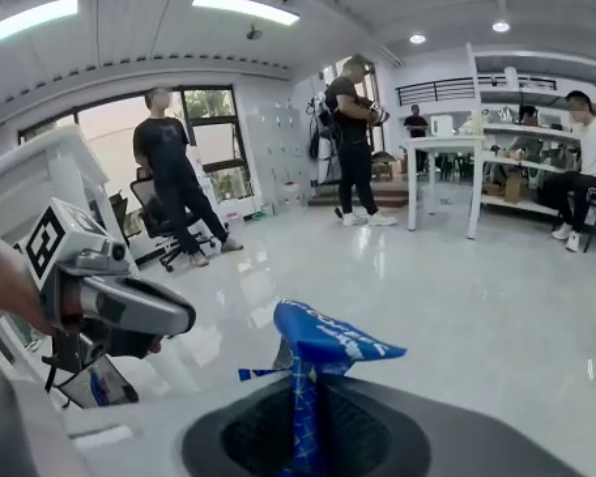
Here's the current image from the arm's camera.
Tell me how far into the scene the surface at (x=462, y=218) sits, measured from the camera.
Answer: roughly 169.3 cm
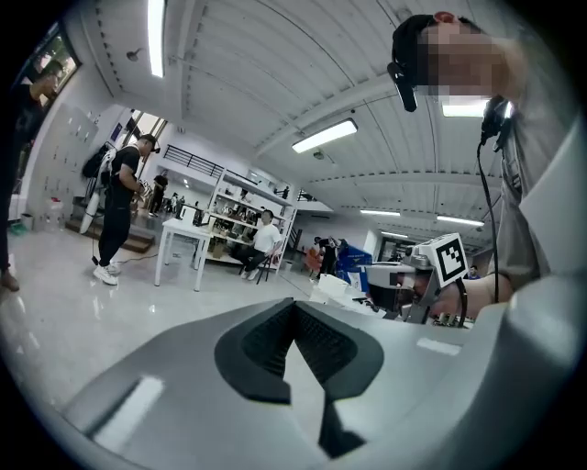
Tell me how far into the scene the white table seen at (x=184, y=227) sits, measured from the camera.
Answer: roughly 146.2 cm
